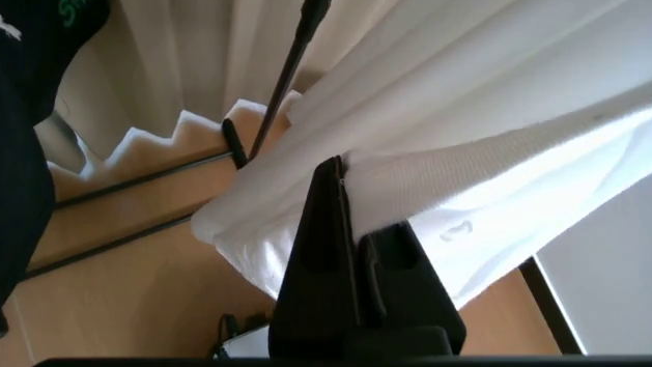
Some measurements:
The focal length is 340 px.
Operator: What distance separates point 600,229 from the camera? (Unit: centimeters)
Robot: 122.9 centimeters
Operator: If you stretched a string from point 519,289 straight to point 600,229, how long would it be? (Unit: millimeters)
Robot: 436 millimeters
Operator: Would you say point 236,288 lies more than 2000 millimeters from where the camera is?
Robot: no
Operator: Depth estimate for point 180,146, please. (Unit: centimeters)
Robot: 116.4 centimeters
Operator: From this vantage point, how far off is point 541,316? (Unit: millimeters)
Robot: 1497 millimeters
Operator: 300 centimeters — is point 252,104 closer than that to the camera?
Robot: yes
